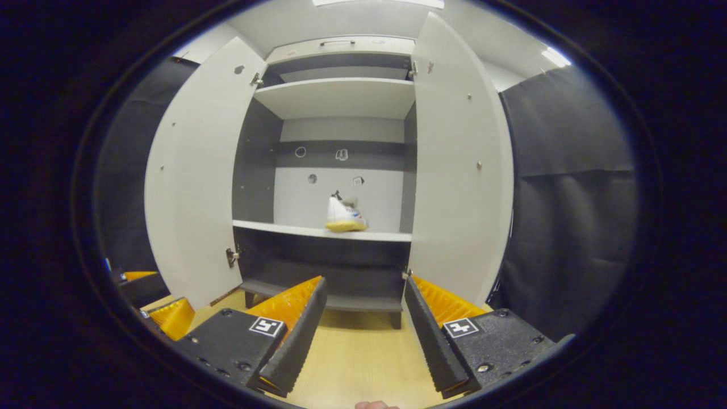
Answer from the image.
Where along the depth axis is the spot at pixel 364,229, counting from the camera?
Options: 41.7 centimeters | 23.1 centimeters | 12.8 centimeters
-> 41.7 centimeters
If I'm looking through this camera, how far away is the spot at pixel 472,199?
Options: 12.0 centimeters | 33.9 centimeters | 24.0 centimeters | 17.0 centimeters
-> 17.0 centimeters
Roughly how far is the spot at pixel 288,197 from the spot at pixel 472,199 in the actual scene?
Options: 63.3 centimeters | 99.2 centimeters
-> 63.3 centimeters
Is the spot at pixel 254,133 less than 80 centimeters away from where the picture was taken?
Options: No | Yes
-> Yes
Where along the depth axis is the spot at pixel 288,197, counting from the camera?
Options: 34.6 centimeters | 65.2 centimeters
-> 65.2 centimeters
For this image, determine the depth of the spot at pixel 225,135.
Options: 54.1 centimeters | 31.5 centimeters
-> 31.5 centimeters
